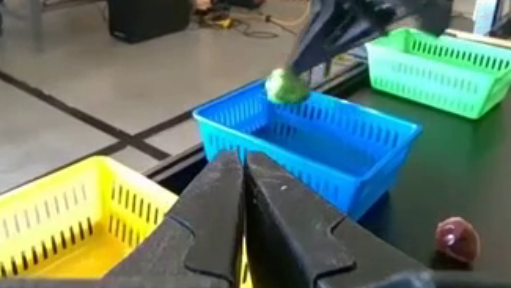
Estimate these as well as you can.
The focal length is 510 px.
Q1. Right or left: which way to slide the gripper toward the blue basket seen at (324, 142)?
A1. Right.

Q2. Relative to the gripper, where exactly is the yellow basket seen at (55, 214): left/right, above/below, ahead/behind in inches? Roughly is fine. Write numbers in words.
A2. Left: four inches, down: five inches, forward: seven inches.

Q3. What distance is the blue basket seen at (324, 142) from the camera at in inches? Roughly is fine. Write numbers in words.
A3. Eighteen inches.

